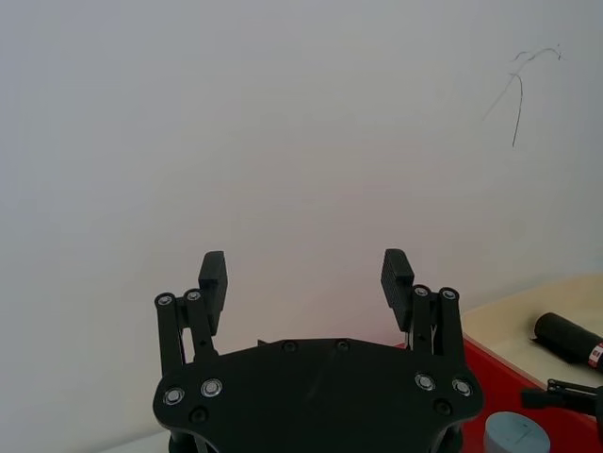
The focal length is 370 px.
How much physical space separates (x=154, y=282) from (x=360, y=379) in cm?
34.7

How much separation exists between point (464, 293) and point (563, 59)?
1.295 ft

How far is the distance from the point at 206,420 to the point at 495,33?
578 mm

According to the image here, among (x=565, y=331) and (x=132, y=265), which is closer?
(x=132, y=265)

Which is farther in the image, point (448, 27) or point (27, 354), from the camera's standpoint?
point (448, 27)

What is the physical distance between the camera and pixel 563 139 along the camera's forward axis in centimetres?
61.8

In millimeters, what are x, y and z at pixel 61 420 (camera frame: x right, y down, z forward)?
(-270, 223, 411)

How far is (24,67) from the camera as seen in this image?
1.042 ft

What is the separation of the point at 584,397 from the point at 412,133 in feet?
1.098

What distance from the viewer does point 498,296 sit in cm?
65.6

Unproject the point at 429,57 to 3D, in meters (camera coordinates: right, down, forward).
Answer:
(0.160, -0.208, 0.469)

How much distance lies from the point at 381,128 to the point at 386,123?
11 millimetres

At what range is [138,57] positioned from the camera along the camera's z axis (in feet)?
1.142

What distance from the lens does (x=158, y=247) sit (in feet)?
1.308

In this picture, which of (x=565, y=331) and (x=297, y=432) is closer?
(x=297, y=432)

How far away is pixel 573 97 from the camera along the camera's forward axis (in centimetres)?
59.9

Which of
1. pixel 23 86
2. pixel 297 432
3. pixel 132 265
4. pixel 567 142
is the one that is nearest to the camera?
pixel 297 432

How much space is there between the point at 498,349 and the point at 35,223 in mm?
644

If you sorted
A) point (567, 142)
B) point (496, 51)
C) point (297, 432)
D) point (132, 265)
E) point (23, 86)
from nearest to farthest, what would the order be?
1. point (297, 432)
2. point (23, 86)
3. point (132, 265)
4. point (496, 51)
5. point (567, 142)

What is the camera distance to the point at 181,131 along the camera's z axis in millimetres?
381

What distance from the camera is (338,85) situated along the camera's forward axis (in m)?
0.433

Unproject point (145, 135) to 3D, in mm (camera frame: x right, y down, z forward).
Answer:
(-157, -85, 369)

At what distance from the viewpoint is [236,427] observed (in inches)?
3.79
